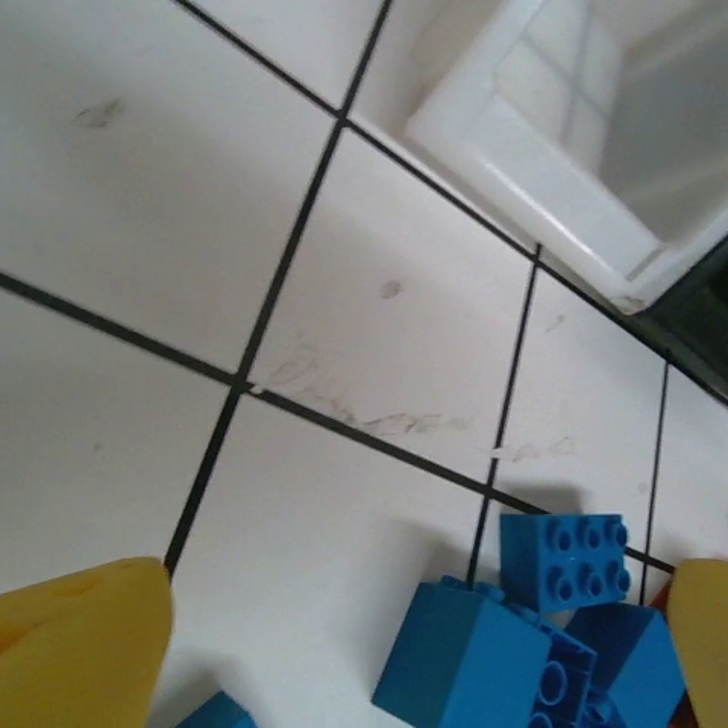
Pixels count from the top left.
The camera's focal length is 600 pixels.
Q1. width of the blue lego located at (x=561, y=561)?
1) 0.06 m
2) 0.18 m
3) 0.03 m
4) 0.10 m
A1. 3

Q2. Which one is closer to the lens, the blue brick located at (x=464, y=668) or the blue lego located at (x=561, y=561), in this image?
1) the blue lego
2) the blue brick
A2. 2

